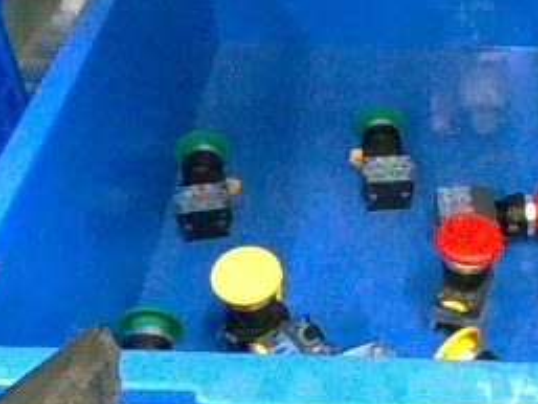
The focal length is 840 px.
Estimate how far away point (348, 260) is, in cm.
57.0
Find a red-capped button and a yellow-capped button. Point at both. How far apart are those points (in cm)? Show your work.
Red-capped button: at (467, 239), depth ≈ 50.3 cm
Yellow-capped button: at (248, 275), depth ≈ 47.4 cm
Offset in the image plane ≈ 12.9 cm
Depth offset = 50.3 - 47.4 = 2.9 cm
Total distance = √(offset in the image plane² + depth offset²) = √(12.9² + 2.9²) = 13.2 cm
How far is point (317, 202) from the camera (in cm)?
61.6
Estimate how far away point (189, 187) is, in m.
0.587
